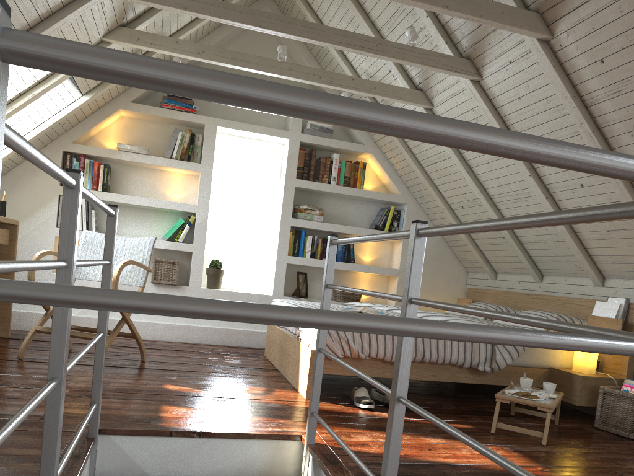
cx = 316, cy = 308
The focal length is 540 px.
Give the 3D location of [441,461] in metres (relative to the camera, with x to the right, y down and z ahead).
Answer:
(0.48, 0.59, 2.11)

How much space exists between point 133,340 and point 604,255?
337 cm

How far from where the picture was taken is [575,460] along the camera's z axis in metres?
2.34

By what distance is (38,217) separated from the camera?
13.6ft

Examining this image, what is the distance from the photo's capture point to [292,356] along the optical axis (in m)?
3.29

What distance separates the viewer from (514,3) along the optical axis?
8.24ft

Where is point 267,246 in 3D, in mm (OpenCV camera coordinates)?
(-435, -547, 4817)

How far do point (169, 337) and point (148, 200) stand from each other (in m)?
1.11

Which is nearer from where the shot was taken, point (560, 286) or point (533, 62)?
point (533, 62)

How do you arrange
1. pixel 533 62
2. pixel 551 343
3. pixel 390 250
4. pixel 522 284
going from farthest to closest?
pixel 390 250, pixel 522 284, pixel 533 62, pixel 551 343

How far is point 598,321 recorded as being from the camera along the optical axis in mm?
3252

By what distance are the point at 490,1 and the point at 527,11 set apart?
19 cm

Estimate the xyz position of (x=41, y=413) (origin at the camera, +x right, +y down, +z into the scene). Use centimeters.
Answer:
(-108, 41, 214)

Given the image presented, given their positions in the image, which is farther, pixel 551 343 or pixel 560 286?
pixel 560 286

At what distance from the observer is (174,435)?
83.3 inches

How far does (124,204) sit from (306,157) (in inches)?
61.5

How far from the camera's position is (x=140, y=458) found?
6.89 ft

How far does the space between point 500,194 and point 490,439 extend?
1.93 m

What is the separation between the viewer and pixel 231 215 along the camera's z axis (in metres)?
4.87

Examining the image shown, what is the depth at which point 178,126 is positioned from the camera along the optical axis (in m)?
4.54

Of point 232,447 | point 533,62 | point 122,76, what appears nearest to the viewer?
point 122,76

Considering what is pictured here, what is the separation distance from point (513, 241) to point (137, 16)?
9.45ft

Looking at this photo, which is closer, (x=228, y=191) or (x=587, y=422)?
(x=587, y=422)
